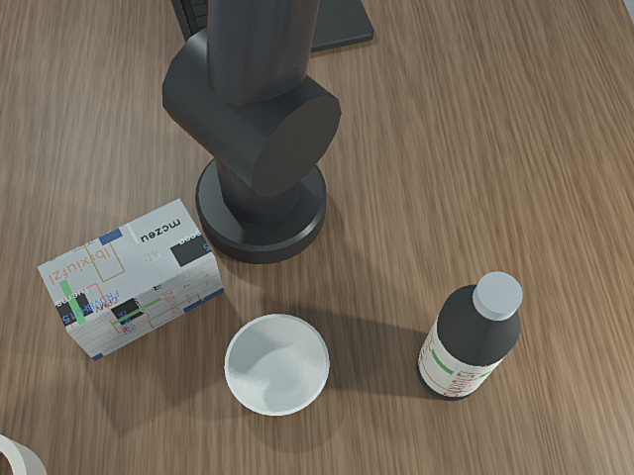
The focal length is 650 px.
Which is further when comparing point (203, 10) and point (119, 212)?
point (203, 10)

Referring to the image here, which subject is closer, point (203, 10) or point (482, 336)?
point (482, 336)

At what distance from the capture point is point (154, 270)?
1.763 feet

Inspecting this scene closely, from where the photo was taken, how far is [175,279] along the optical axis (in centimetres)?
54.0

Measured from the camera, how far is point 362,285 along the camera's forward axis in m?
0.617

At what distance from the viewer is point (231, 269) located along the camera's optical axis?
0.623 metres

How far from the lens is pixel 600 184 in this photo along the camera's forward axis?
0.676m

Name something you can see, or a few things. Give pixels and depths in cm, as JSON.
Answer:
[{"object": "bowl", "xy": [276, 364], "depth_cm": 57.6}, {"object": "box", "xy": [132, 279], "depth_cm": 53.3}, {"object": "bottle", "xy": [471, 336], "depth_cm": 45.2}]

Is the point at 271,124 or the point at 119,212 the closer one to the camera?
the point at 271,124

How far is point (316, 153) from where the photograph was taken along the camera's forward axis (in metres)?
0.532

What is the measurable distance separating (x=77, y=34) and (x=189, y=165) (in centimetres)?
23.4

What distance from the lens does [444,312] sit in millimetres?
473

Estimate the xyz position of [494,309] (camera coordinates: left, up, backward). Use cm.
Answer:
(-11.6, -4.7, -42.2)

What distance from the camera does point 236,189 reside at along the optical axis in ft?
1.841

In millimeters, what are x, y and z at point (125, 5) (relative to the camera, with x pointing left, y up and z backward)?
(230, 279, -785)

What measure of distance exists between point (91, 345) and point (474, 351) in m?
0.315

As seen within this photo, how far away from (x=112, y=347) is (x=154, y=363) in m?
0.039

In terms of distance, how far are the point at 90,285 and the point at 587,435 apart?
1.433ft
